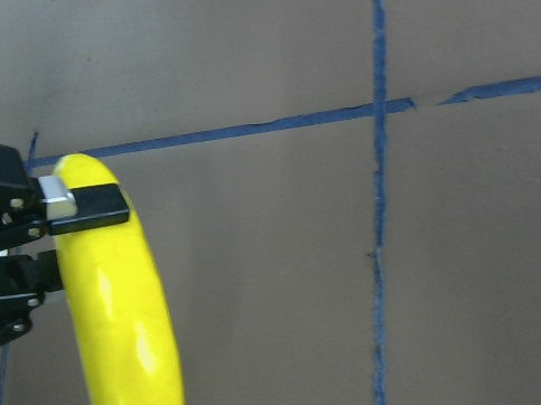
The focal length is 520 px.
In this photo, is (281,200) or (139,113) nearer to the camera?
(281,200)

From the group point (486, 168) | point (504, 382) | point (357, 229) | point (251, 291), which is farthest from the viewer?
point (251, 291)

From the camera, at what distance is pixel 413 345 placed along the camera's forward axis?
346 mm

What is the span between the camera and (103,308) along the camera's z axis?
22.6cm

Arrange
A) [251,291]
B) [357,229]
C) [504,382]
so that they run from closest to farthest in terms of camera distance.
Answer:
[504,382]
[357,229]
[251,291]

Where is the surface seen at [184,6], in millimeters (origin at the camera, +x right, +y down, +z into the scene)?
(-85, -193, 506)

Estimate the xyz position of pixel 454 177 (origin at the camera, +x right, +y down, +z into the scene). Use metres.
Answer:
(0.124, -0.017, 0.354)

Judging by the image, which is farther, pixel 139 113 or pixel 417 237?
pixel 139 113

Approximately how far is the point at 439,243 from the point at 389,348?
0.079m

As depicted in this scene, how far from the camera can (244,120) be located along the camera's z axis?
0.445 m

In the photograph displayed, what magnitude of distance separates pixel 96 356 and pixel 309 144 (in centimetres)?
24.3

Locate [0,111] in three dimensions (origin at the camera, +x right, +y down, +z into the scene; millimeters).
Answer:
(-331, -112, 623)

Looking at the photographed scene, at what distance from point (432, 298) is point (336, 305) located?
0.221 ft

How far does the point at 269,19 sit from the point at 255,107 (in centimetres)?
8.1

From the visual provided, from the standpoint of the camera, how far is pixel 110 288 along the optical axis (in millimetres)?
228

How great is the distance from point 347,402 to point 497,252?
0.466 feet

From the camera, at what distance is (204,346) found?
1.384 feet

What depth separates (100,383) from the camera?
8.79 inches

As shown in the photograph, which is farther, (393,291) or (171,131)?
(171,131)

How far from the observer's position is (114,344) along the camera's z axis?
224 millimetres

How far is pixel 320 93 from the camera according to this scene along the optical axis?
414mm

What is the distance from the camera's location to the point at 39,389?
1.650 ft

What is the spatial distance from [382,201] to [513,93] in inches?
4.35
